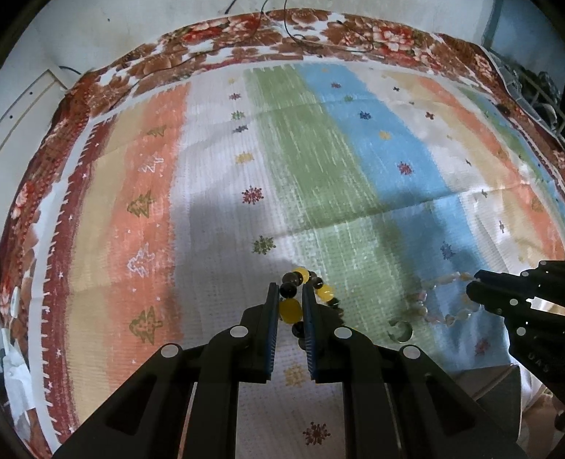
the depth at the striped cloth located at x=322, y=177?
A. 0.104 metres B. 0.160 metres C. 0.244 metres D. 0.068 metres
C
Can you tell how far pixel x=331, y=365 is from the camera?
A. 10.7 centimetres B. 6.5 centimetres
B
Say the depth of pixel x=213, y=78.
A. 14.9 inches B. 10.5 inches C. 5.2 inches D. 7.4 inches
A
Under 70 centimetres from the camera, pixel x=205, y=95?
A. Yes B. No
A
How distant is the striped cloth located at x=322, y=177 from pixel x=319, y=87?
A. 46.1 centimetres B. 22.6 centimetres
B
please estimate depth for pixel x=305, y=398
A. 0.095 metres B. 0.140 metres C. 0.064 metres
B
